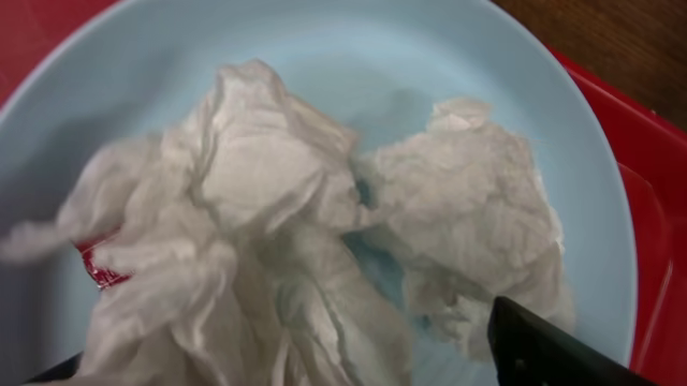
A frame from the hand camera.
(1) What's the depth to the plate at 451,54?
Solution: 11.2 cm
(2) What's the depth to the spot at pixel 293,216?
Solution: 8.2 cm
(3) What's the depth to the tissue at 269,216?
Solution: 8.0 cm
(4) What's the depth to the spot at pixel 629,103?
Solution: 12.1 cm
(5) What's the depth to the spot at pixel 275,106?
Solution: 8.7 cm
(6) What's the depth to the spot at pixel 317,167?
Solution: 8.1 cm
